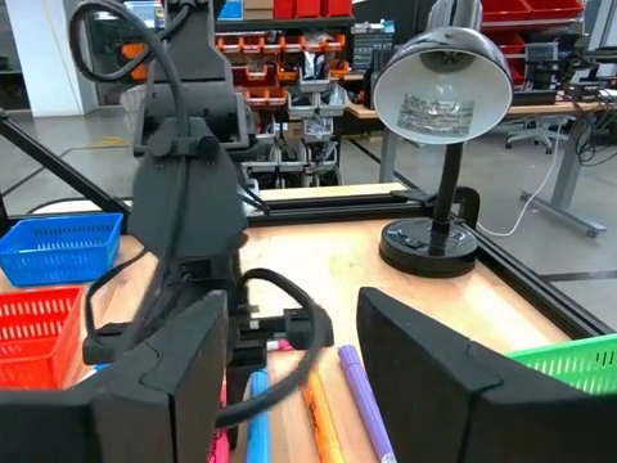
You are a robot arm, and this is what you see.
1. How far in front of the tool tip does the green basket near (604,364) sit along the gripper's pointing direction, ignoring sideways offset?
177 mm ahead.
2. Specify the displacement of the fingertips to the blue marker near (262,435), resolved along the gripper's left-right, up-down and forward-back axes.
Approximately 0 mm left, 196 mm down and 142 mm forward.
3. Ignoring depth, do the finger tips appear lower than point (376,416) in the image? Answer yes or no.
No.
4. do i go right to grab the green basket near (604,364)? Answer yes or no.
Yes
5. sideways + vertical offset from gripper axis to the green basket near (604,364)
To center the green basket near (604,364) on the tool axis, the gripper moves 276 mm right and 160 mm down.
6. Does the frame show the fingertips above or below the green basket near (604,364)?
In the frame, the fingertips are above the green basket near (604,364).
